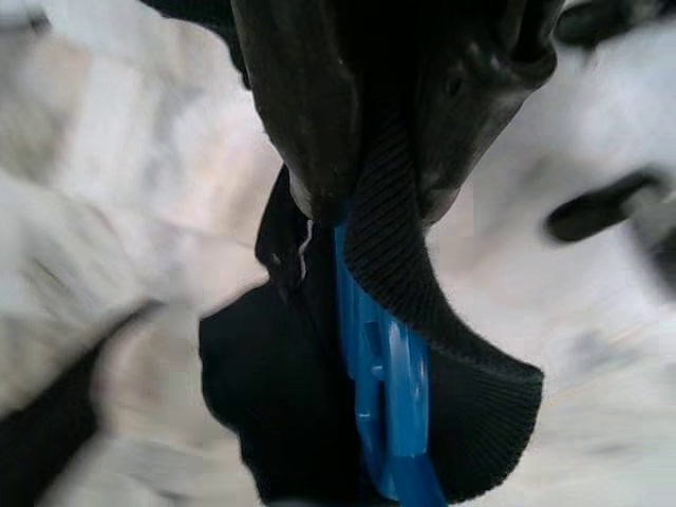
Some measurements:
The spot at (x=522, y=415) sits 0.096 meters from the camera.
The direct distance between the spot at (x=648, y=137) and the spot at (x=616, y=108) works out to 0.067 meters.
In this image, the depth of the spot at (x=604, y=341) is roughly 0.747 meters.
